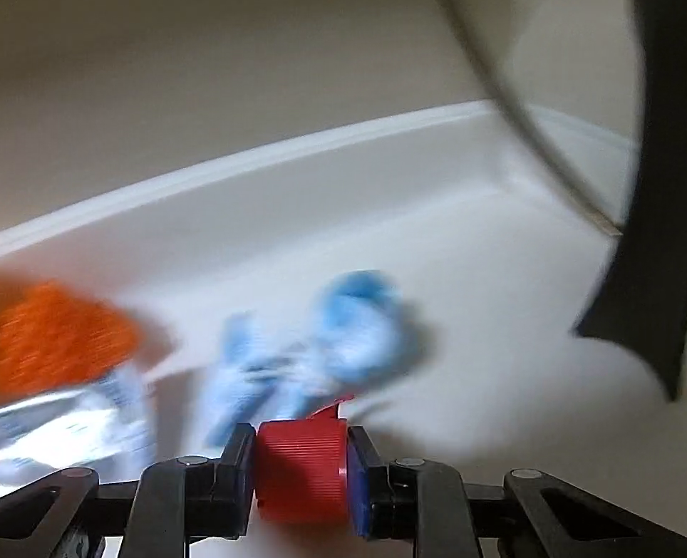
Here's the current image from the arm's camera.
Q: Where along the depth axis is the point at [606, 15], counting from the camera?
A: ~0.261 m
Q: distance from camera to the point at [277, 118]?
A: ~0.278 m
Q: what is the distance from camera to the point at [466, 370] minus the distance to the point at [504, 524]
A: ~0.122 m
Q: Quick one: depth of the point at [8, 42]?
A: ~0.185 m
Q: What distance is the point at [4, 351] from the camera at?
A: ~0.177 m
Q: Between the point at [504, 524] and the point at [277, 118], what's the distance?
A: ~0.242 m
